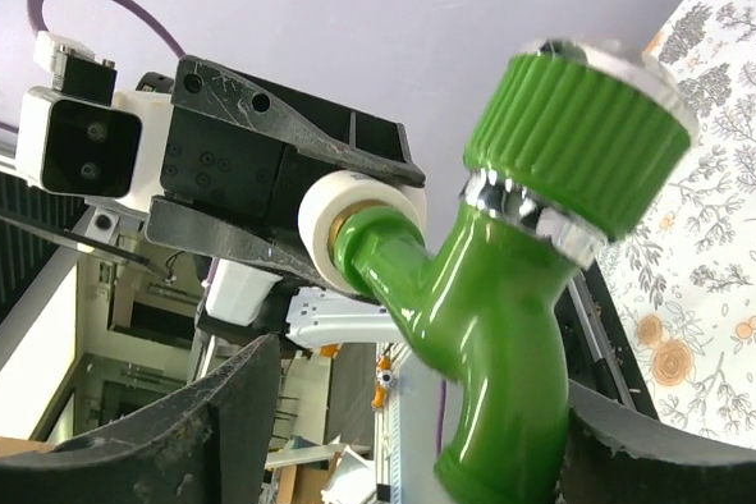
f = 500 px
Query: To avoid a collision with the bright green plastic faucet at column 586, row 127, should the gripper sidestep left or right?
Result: left
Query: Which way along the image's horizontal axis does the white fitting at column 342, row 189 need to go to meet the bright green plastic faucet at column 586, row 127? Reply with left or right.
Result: right
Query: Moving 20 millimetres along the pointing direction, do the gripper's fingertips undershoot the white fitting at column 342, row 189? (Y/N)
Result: Y
